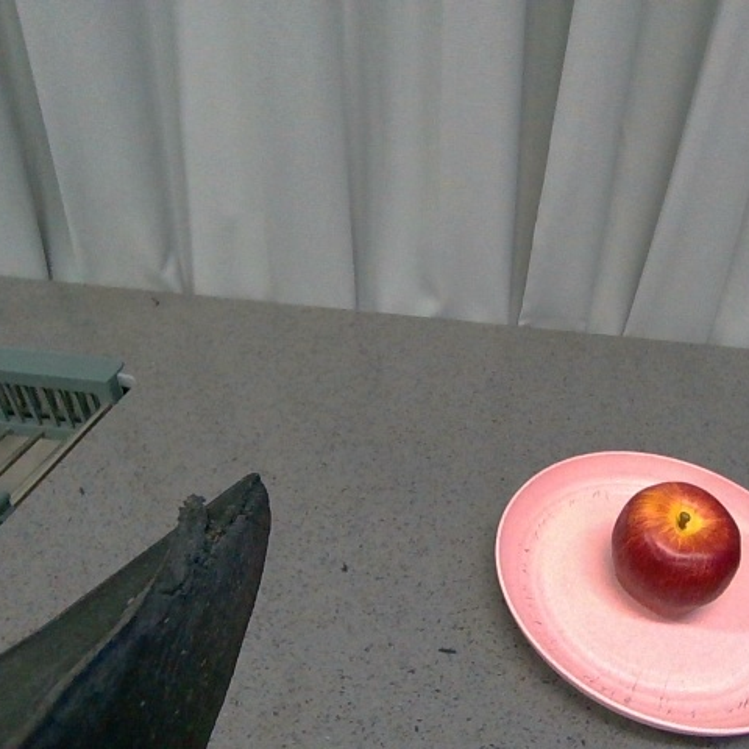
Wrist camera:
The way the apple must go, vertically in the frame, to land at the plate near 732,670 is down.
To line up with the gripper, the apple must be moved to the left in this image.
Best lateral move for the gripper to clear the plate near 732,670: left.
